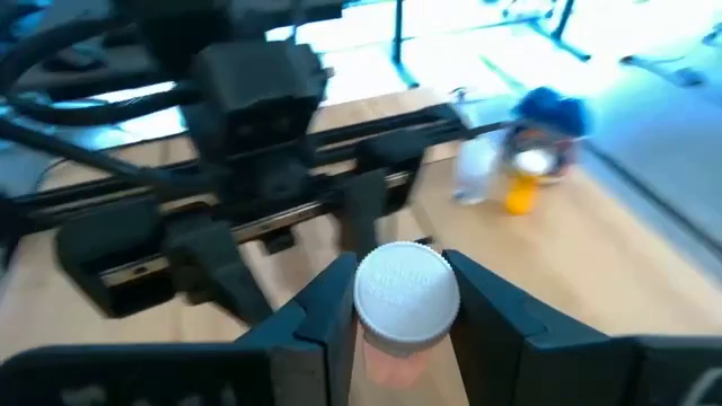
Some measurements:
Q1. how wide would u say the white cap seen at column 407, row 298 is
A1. 0.026 m or so.

